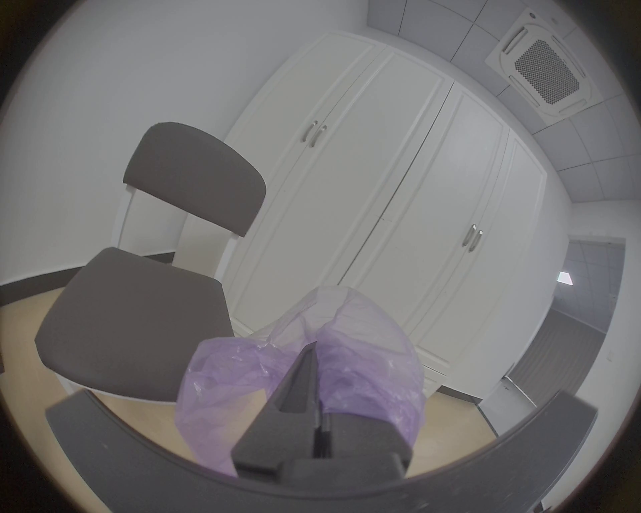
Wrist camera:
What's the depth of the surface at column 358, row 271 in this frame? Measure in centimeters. 66.9
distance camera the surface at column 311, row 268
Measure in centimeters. 68.8
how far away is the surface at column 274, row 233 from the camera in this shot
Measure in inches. 27.1
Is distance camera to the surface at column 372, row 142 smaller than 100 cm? yes
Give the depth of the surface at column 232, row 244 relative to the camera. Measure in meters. 0.501
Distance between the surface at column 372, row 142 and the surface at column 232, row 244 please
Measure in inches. 25.3
